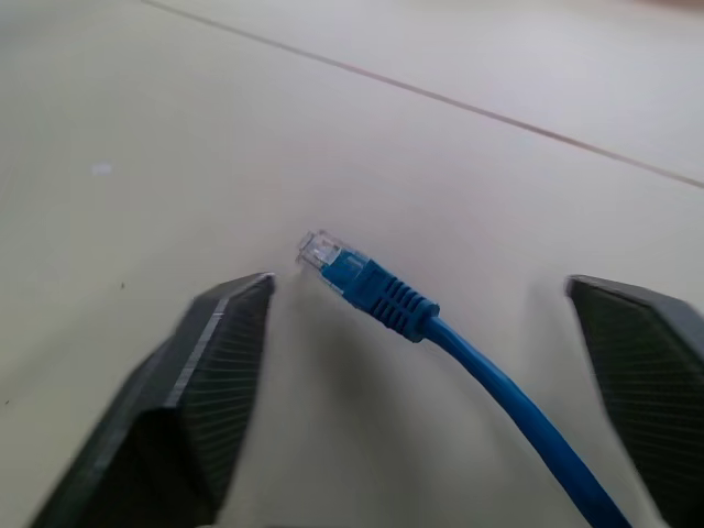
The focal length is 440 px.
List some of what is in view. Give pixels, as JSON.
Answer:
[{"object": "cable", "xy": [462, 345]}]

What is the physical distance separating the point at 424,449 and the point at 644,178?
0.430 ft

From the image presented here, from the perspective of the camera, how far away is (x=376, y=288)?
10.0cm

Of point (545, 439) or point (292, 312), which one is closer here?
point (545, 439)

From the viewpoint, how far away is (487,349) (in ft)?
0.341

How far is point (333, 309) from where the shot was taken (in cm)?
11.1

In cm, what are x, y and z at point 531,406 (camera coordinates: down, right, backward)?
(2.7, 3.5, -8.2)

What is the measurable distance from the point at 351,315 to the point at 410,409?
0.028 meters

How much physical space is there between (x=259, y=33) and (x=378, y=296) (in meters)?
0.168

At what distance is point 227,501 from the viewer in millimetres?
74

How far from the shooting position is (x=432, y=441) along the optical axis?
0.091m

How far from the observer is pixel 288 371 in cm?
9.8

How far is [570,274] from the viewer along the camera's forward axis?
0.118 metres

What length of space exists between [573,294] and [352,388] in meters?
0.053

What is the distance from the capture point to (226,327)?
0.071m

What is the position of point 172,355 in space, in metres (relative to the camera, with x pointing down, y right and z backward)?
(0.014, -0.026, -0.064)
